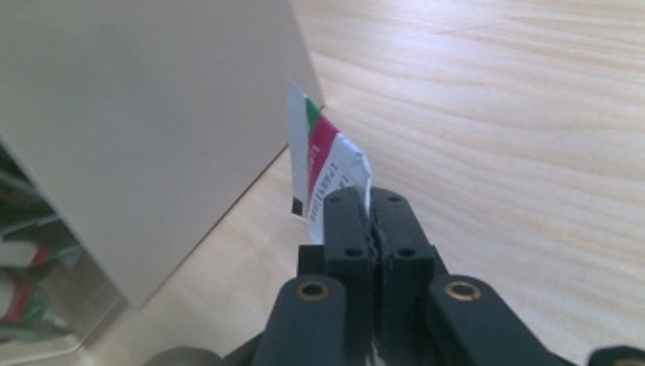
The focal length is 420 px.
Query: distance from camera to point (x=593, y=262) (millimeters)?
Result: about 133 mm
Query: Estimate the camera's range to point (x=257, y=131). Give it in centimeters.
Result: about 17.9 cm
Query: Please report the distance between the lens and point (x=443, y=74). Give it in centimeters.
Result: about 20.1 cm
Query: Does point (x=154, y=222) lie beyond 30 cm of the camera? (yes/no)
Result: no
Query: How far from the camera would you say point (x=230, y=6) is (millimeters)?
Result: about 146 mm
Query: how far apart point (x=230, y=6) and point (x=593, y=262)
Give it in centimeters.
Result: about 14.8 cm
